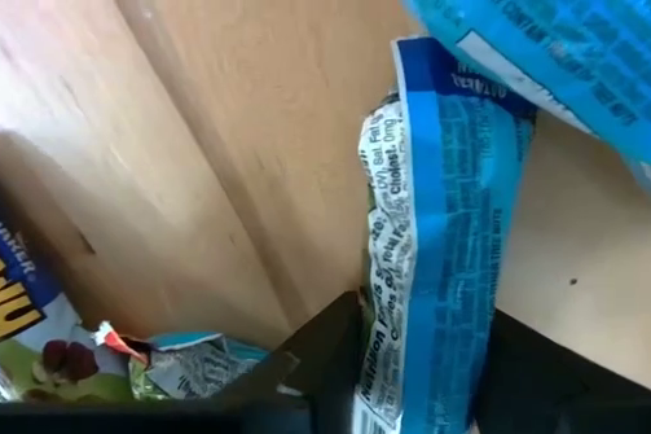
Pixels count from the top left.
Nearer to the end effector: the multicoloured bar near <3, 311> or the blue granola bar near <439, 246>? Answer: the blue granola bar
